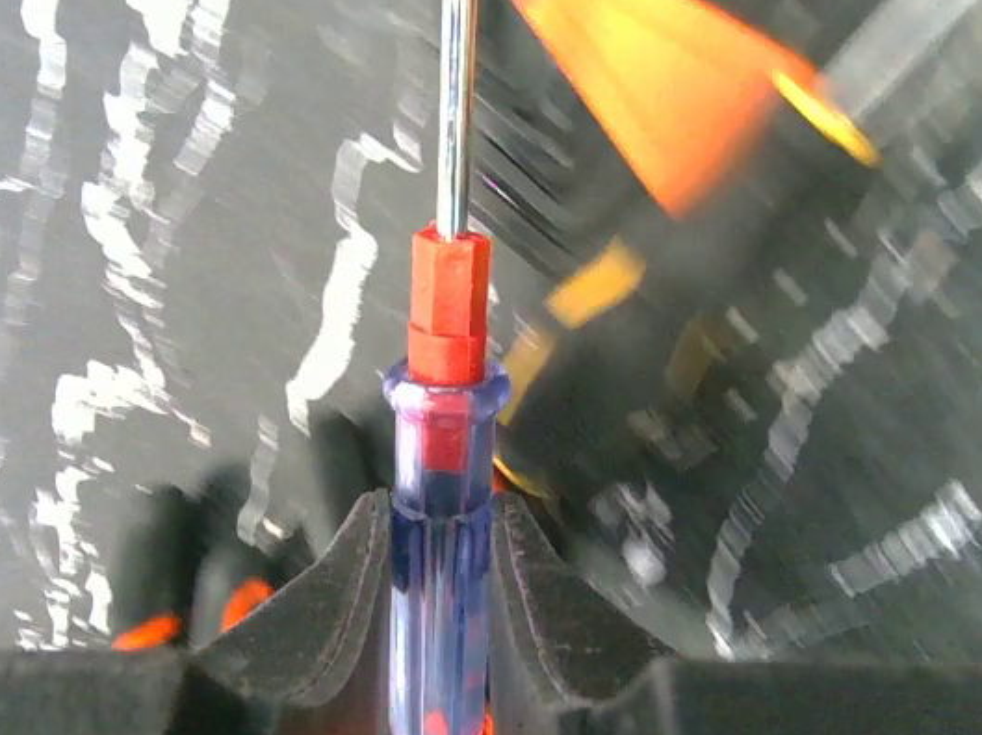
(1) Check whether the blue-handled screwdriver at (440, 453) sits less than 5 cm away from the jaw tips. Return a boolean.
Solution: true
